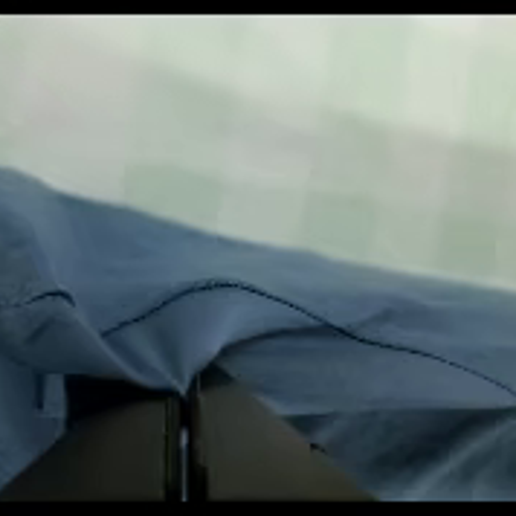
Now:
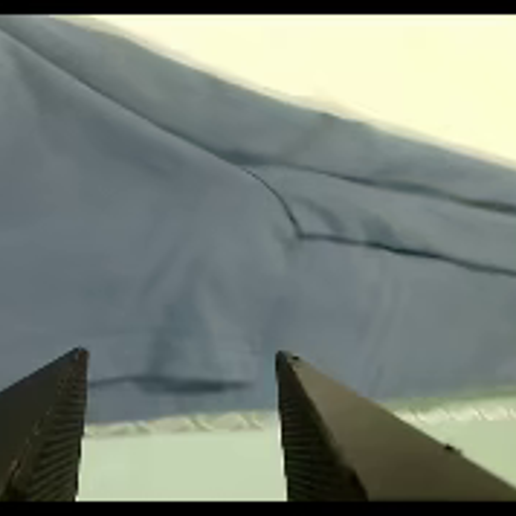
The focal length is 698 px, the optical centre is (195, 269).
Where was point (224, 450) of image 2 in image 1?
out of view
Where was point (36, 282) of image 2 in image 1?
out of view
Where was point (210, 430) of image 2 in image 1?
out of view
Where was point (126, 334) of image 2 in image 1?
out of view
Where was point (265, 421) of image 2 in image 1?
out of view
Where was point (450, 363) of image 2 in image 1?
out of view
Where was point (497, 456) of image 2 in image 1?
out of view
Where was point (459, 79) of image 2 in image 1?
out of view
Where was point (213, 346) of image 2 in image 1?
out of view
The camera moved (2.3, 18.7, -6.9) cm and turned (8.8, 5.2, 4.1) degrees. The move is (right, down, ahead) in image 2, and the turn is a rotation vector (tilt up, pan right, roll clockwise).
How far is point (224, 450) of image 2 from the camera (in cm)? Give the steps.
Match in image 1: out of view, so can't triangulate
Depth by eye ≈ 36.9 cm
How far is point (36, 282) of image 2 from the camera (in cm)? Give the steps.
Match in image 1: out of view, so can't triangulate
Depth by eye ≈ 31.3 cm
